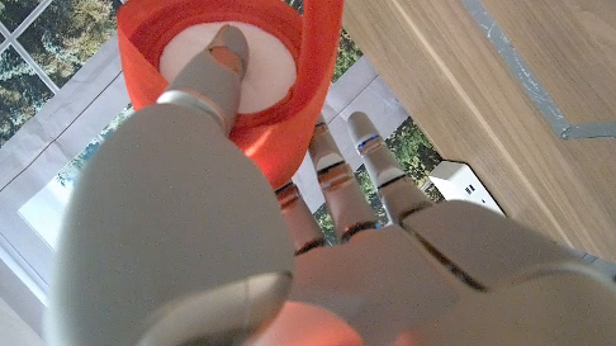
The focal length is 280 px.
viewer distance to the spot at (70, 123) (m) = 0.481
distant one of the spot at (477, 90), the spot at (12, 118) = spot at (12, 118)
the spot at (309, 199) distance from the spot at (609, 252) (m) = 0.424
viewer distance to the spot at (22, 241) (m) = 0.475
